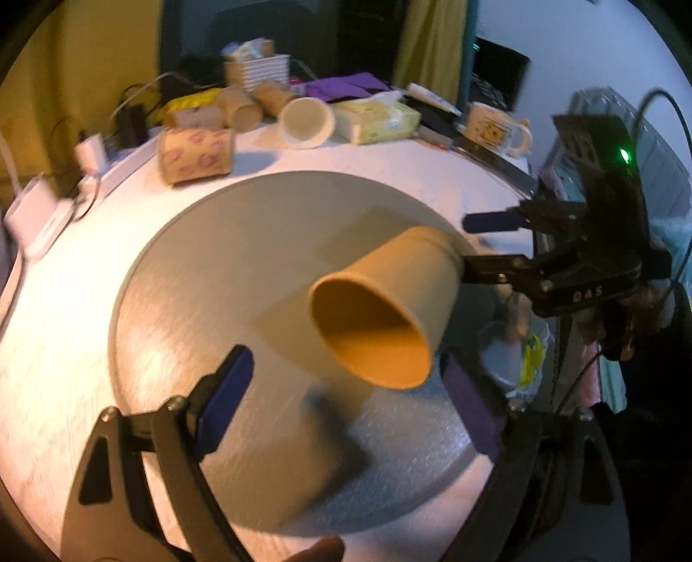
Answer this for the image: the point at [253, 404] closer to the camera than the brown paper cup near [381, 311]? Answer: Yes.
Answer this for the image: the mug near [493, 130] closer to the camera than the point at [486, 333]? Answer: No.
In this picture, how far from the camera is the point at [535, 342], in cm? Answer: 58 cm.
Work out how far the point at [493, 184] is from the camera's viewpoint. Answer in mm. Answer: 339 mm.
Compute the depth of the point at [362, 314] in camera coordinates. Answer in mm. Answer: 157 mm.
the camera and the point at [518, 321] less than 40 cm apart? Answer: Yes.
